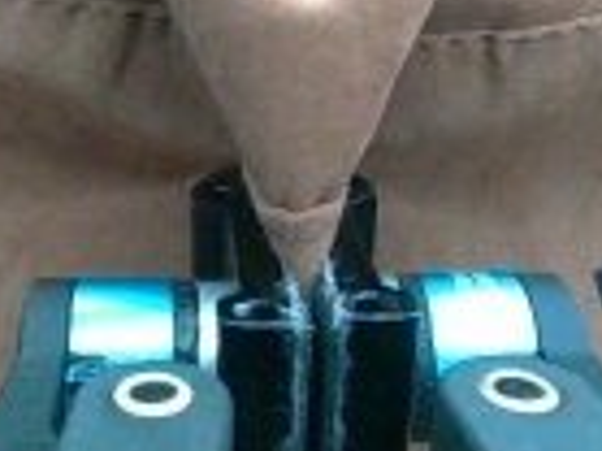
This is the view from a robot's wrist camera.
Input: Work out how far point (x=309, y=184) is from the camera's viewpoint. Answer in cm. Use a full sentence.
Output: Point (x=309, y=184) appears at a camera distance of 10.0cm.
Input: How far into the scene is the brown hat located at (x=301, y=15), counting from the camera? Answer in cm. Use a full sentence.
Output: The camera sees the brown hat located at (x=301, y=15) at a depth of 9.4cm.
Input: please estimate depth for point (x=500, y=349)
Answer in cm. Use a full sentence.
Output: Point (x=500, y=349) appears at a camera distance of 9.0cm.
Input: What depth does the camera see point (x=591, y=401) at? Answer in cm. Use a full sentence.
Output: The camera is separated from point (x=591, y=401) by 7.7cm.
